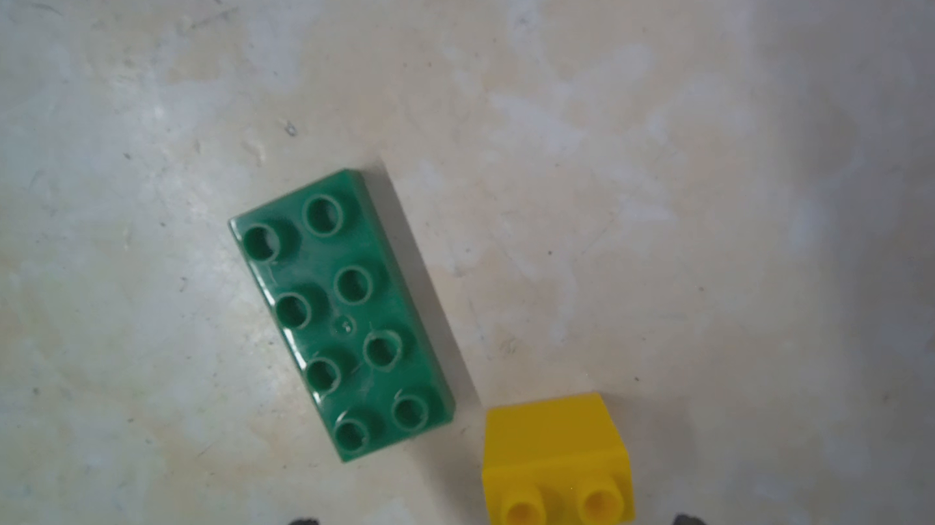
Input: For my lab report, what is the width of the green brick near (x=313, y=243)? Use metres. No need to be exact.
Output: 0.03 m
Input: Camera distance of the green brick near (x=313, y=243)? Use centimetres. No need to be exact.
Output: 10 cm
